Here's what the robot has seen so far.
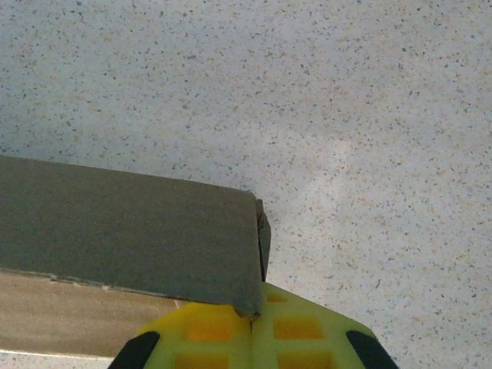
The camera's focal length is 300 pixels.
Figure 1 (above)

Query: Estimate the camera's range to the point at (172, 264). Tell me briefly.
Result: Roughly 3.5 inches from the viewpoint.
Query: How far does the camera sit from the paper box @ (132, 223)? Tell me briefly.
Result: Looks like 4.2 inches.
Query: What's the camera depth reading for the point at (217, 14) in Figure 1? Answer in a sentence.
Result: The point at (217, 14) in Figure 1 sits about 10.3 inches away.
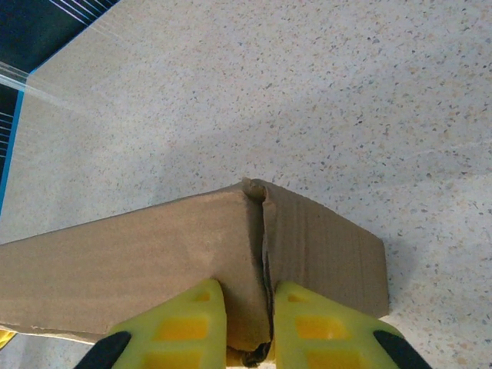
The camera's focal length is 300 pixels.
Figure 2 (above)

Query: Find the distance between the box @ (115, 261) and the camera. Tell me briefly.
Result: 4.9 inches or so.
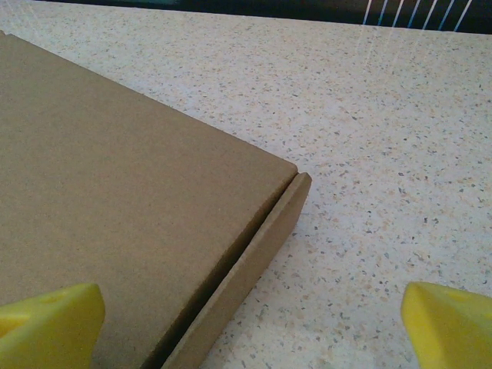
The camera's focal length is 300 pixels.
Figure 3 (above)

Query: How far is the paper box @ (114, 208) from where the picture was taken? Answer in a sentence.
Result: I'd say 5.3 inches.
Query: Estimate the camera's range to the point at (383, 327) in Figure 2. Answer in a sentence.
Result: The point at (383, 327) in Figure 2 sits about 2.6 inches away.
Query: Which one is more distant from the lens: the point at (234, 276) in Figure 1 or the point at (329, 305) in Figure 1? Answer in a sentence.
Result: The point at (329, 305) in Figure 1 is farther.
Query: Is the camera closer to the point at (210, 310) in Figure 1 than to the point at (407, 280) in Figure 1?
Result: yes
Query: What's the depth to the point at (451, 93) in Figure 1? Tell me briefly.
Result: 10.5 inches from the camera.
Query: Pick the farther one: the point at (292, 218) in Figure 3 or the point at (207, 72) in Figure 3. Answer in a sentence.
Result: The point at (207, 72) in Figure 3 is more distant.
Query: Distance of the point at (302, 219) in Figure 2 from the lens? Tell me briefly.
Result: Approximately 4.3 inches.
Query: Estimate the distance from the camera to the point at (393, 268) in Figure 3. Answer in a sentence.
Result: That's 6.9 inches.
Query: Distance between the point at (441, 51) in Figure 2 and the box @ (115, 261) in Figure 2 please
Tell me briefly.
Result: 9.8 inches or so.
